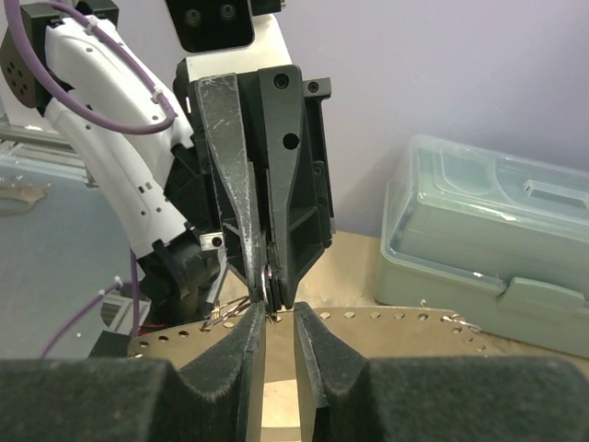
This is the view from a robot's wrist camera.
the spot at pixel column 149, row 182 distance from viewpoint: 454 millimeters
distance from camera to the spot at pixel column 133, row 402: 31 millimeters
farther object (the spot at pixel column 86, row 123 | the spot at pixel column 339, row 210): The spot at pixel column 339, row 210
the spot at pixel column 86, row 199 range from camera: 730 millimeters
